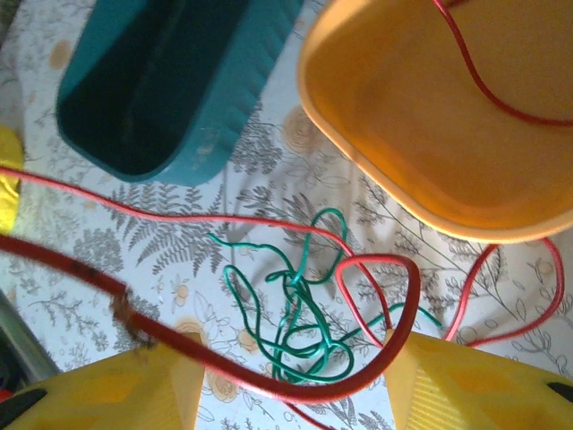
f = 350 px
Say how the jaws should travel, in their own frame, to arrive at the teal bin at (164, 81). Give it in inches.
4.6 inches left / 1.9 inches up / 11.2 inches forward
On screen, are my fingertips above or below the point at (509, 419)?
above
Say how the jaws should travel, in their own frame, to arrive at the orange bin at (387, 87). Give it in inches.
2.6 inches right / 2.0 inches up / 7.1 inches forward
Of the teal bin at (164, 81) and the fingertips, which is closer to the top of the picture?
the teal bin at (164, 81)
